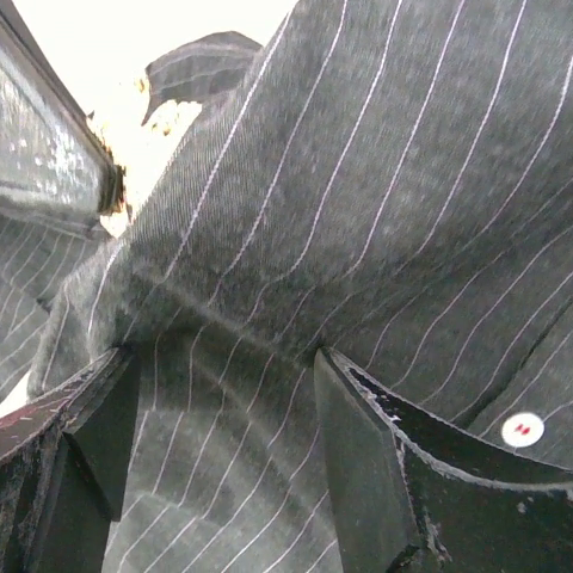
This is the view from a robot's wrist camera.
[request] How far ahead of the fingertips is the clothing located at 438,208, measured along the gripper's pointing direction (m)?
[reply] Roughly 0.017 meters.
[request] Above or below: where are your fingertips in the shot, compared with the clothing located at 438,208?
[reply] In the shot, the fingertips are below the clothing located at 438,208.
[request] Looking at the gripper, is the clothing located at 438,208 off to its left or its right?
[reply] From what I can see, right.
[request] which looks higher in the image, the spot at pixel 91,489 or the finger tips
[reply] In the image, the finger tips appear higher than the spot at pixel 91,489.
